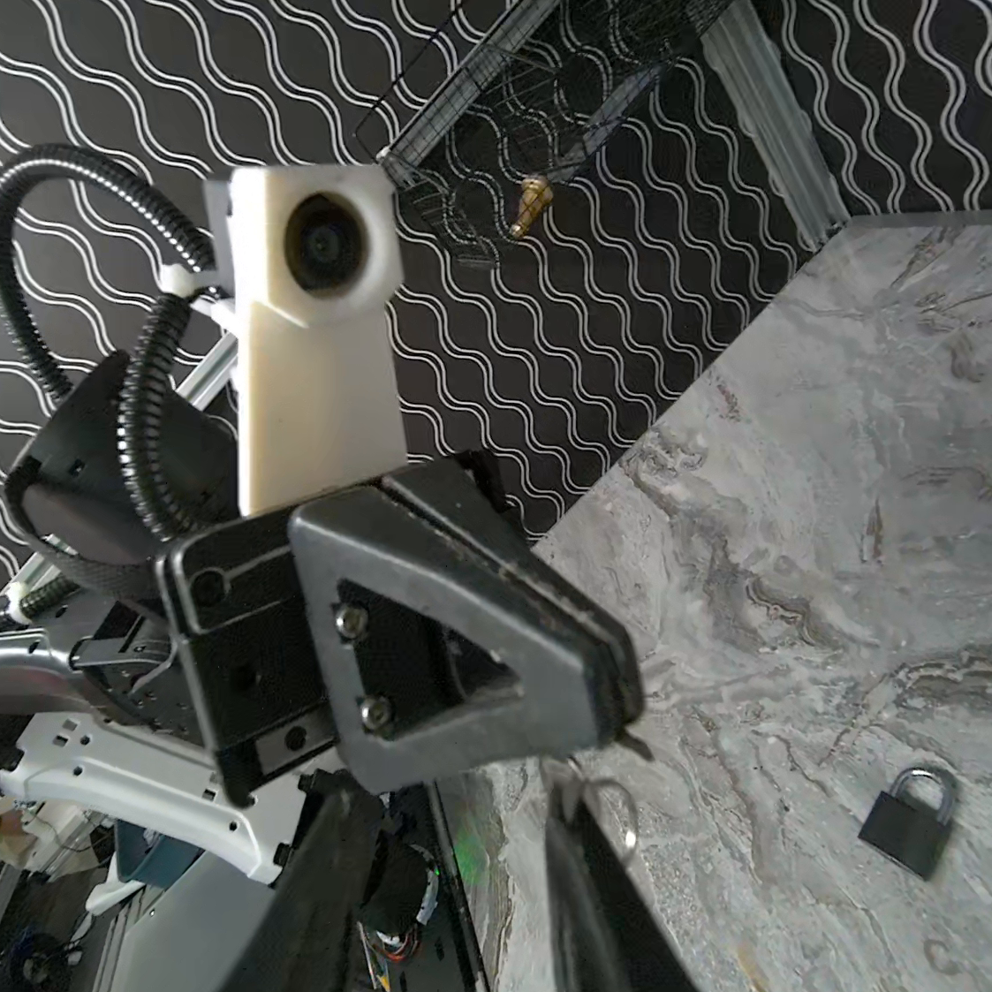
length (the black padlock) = 2.0 in
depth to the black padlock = 12.3 in
